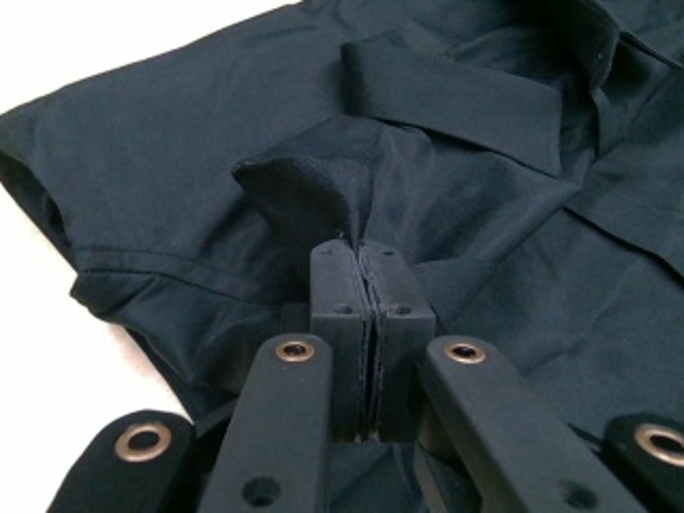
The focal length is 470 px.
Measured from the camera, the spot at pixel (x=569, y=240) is 25.6 cm away.
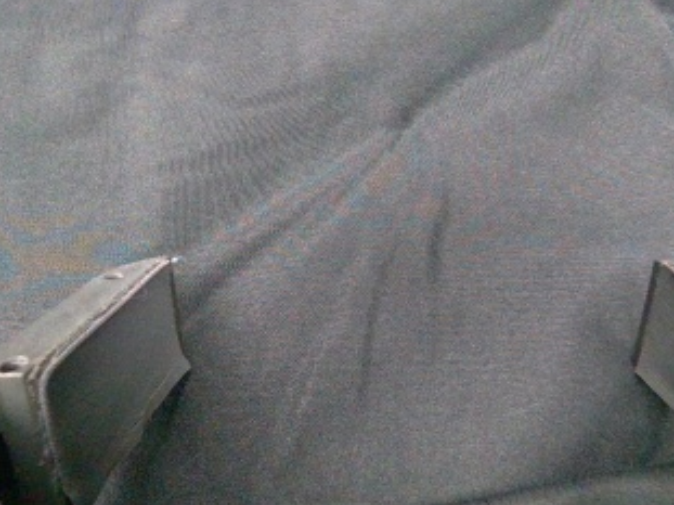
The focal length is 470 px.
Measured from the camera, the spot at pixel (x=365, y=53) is 12.9 cm away.
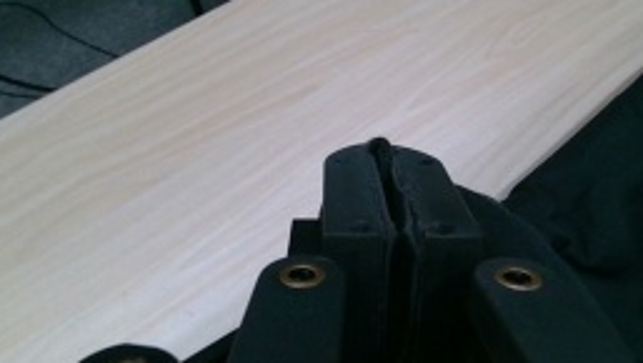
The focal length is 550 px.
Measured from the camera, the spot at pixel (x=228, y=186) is 34.3 cm away.
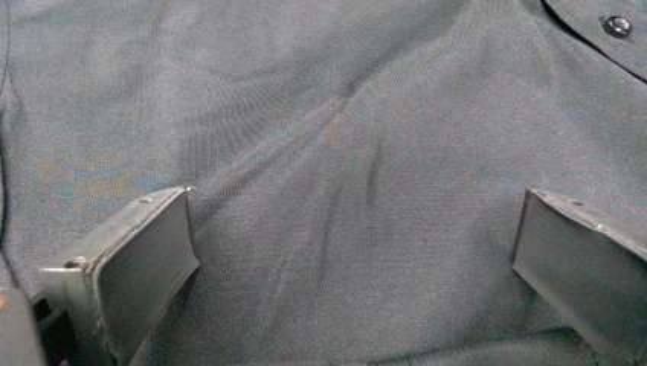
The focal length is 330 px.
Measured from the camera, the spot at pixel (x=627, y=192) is 10.7 cm away.
